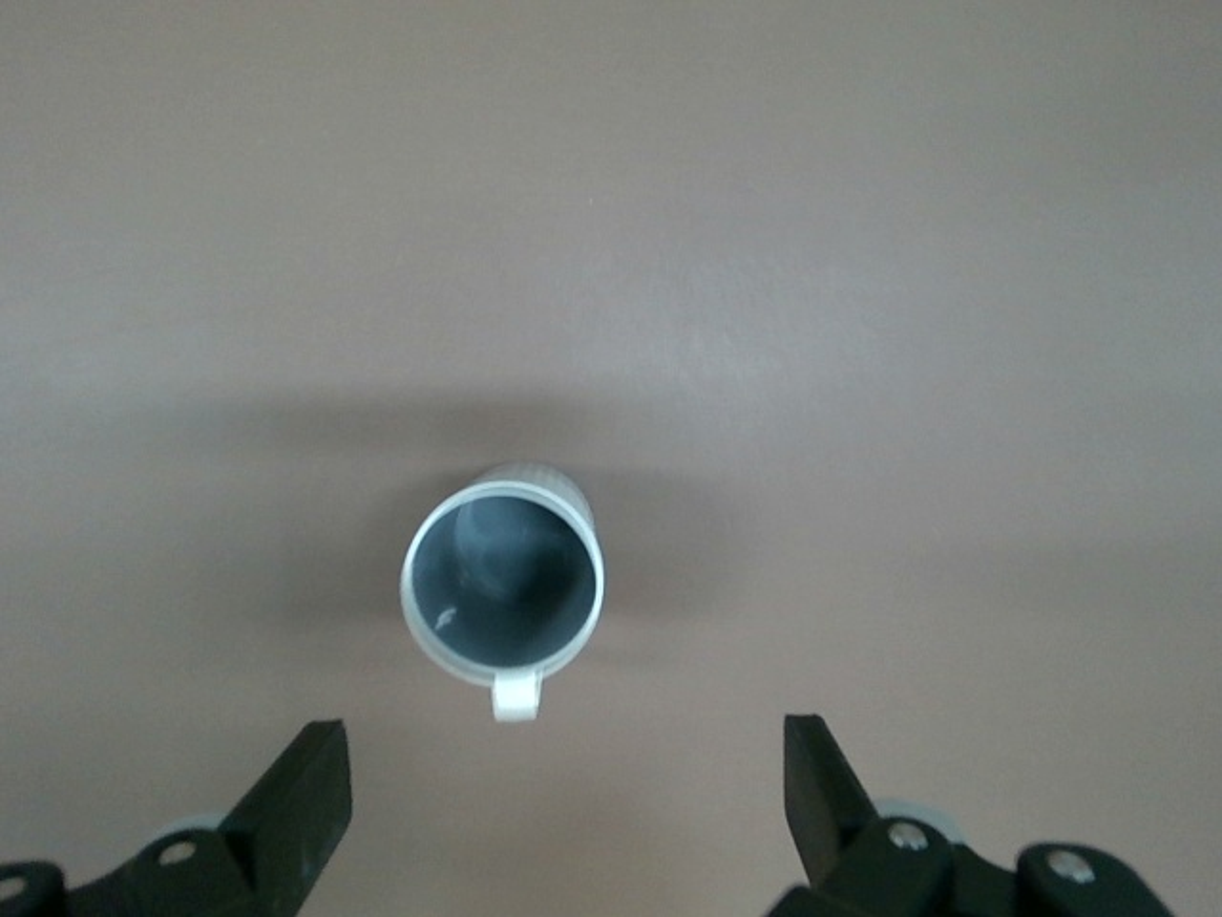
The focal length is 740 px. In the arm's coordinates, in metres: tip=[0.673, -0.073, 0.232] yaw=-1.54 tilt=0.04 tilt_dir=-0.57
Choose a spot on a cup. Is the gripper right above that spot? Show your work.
Cup: at (503, 568)
Spot straight below the gripper: (582, 535)
Error right in the image ≈ -0.043 m
Error up in the image ≈ -0.018 m
Image right, in the arm's axes = (cos(yaw), sin(yaw)) = (cos(-1.54), sin(-1.54)) = (0.031, -1.000)
Image up, in the arm's axes = (-sin(yaw), cos(yaw)) = (1.000, 0.031)
Move = error right · image right + error up · image up = -0.043 · (0.031, -1.000) + (-0.018) · (1.000, 0.031) = (-0.019, 0.042) m
Target = tip + move = (0.673, -0.073) + (-0.019, 0.042) = (0.654, -0.031) m
Distance to move = √((-0.019)² + 0.042²) = 0.046 m
Lined up (within 0.02 m)? 0.046 ≥ 0.02, so no
